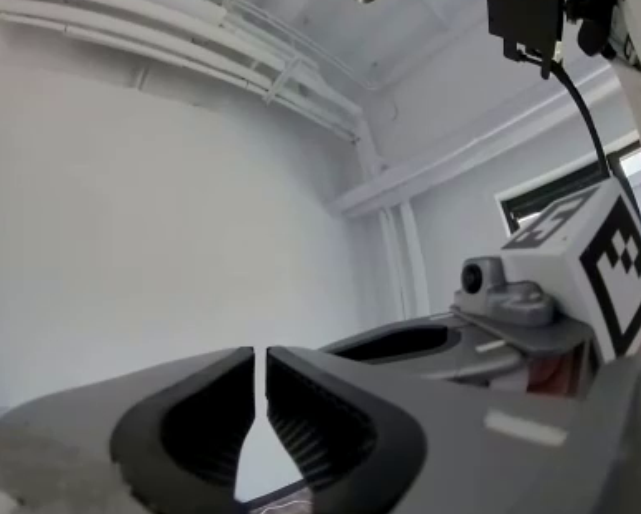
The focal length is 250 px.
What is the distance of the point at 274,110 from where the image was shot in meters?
1.920

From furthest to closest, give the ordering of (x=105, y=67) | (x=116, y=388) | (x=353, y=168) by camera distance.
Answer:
(x=353, y=168) > (x=105, y=67) > (x=116, y=388)

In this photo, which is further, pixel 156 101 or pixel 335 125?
pixel 335 125

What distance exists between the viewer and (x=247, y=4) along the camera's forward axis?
43.96 inches

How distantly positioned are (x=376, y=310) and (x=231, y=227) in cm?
141.8

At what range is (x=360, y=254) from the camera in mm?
2200

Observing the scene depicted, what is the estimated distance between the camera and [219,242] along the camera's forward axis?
1.345 m

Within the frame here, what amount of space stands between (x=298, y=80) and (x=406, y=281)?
1650mm

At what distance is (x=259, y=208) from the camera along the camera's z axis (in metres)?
1.587

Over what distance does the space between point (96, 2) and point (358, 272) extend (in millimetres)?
2581

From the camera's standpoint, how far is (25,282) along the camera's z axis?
62.2 cm

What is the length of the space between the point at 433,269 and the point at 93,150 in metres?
2.320

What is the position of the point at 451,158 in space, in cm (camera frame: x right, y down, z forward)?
(84.8, -58.4, 148.9)

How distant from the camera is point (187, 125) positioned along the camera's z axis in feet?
4.349

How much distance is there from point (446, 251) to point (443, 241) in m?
0.074

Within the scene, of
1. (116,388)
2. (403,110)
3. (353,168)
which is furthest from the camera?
(353,168)

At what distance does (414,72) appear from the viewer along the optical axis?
1.841 meters

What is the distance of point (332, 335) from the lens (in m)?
1.787

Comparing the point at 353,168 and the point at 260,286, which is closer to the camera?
the point at 260,286

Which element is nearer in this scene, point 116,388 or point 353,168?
point 116,388

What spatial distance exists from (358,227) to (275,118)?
1.209 meters

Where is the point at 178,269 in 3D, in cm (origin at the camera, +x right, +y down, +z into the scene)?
(-71.8, 8.3, 114.8)

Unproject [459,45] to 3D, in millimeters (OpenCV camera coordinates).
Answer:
(1261, -1628, 1589)
